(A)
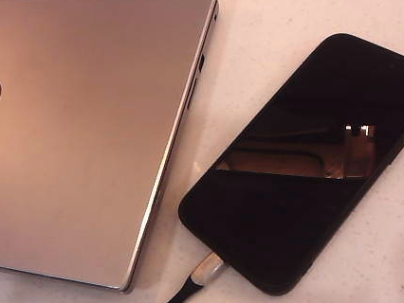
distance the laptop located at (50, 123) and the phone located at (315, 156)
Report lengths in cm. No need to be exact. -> approx 18 cm
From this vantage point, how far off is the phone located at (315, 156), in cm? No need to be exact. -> About 24 cm.
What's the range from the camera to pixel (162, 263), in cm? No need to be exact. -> That's 24 cm.
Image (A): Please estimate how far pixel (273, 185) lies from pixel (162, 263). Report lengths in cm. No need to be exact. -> It comes to 8 cm.
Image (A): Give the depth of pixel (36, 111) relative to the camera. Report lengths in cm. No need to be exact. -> Looks like 30 cm.
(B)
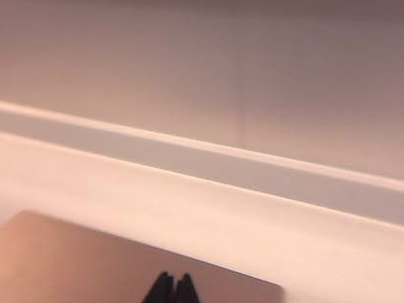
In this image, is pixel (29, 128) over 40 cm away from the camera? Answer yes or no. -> Yes.
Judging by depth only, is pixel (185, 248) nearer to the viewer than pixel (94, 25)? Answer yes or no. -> Yes.
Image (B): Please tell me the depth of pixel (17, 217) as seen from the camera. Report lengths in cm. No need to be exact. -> Around 53 cm.
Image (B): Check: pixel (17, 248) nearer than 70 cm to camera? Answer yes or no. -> Yes.
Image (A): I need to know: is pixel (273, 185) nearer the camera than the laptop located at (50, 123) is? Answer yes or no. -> Yes.
